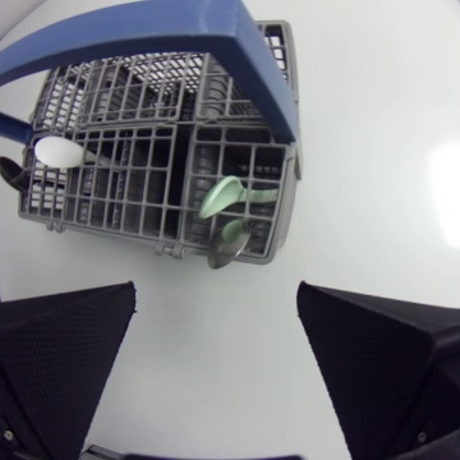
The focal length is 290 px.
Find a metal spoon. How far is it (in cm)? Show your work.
Position in the image: (229, 240)
Edges: (208, 262), (247, 223)
Size in pixels = sqrt((247 - 208)^2 + (262 - 223)^2) = 55 px
Actual size: about 2.8 cm
Distance from the camera = focal length * actual size / size in pixels = 290 * 2.8 / 55 = 14.8 cm
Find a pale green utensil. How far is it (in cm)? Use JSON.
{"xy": [226, 193], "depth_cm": 14.1}
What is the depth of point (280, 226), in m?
0.150
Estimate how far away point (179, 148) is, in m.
0.177
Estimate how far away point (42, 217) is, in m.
0.199
